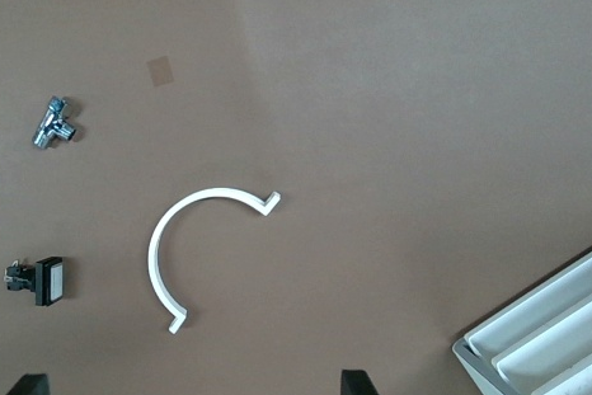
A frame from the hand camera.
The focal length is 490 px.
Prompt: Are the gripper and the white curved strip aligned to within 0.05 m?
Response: yes

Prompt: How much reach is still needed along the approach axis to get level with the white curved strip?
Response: 0.403 m

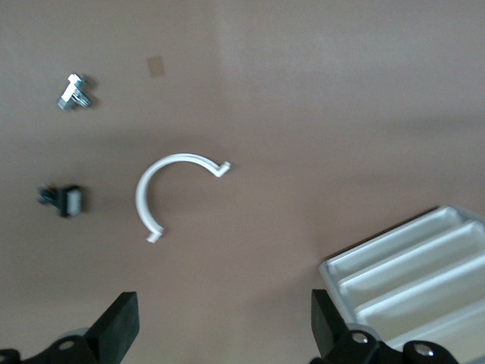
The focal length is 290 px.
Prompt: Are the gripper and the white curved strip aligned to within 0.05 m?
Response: no

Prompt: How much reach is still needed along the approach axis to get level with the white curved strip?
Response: 0.338 m

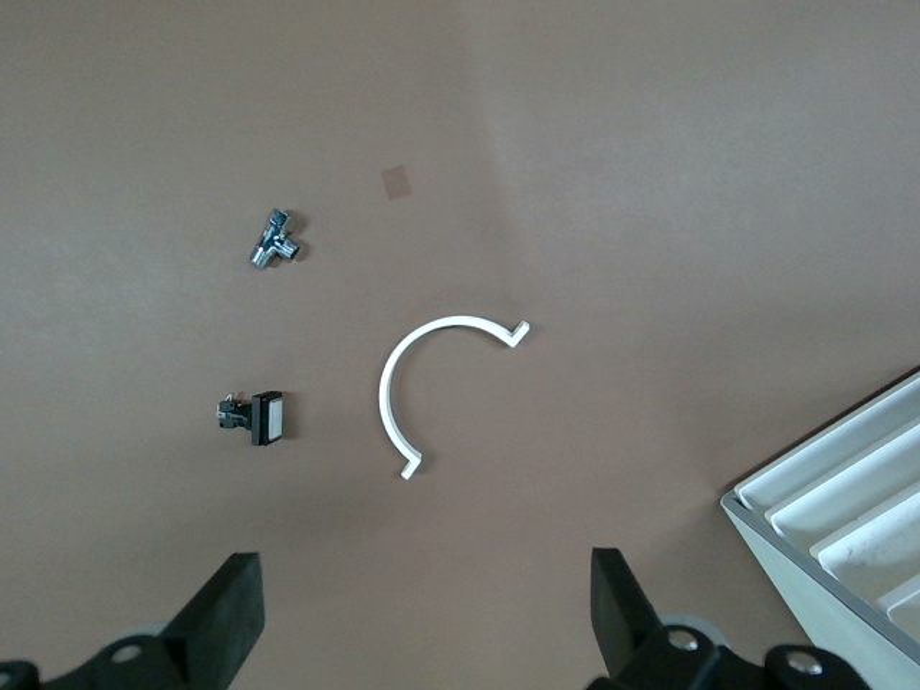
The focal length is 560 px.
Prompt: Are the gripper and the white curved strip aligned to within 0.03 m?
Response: no

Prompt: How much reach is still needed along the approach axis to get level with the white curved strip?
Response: 0.405 m

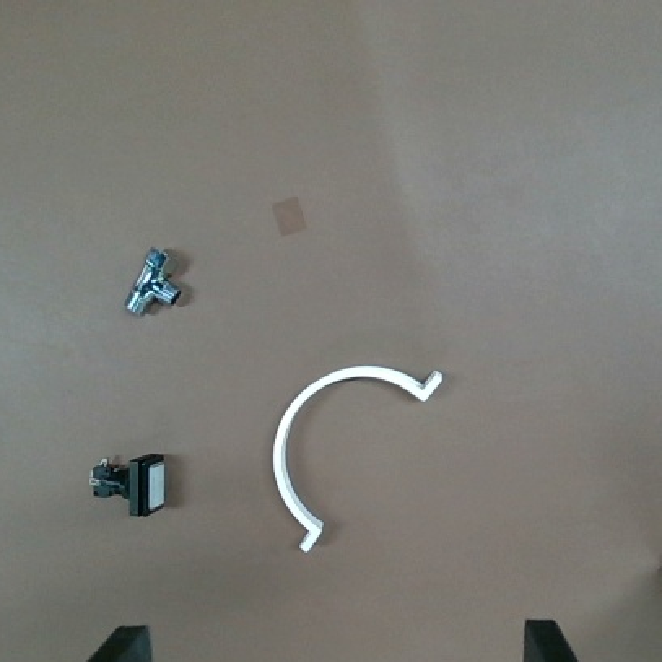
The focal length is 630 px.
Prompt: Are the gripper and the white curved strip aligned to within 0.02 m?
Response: no

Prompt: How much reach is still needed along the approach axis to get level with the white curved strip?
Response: 0.404 m

